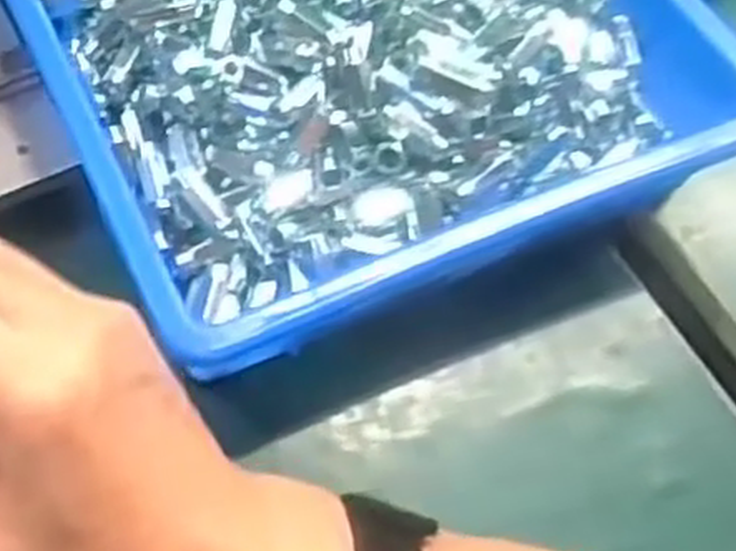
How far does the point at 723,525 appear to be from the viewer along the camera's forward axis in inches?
16.47

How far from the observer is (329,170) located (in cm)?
41.4

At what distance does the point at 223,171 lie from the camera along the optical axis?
1.394ft

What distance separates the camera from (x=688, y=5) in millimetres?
449

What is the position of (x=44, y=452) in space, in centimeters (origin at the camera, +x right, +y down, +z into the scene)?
(-8.3, 4.6, 27.4)

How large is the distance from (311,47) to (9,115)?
124mm

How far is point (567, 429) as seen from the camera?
0.434 meters

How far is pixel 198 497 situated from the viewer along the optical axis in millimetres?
311

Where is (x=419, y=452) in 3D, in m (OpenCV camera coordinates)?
(0.015, 0.064, 0.424)

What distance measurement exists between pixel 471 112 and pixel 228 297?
0.114 meters

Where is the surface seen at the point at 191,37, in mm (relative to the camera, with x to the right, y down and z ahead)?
(-69, -93, 415)

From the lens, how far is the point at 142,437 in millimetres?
299

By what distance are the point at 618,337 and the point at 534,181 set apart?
6.8 cm

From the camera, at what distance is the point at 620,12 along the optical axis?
18.40 inches

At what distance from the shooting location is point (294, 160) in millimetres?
415
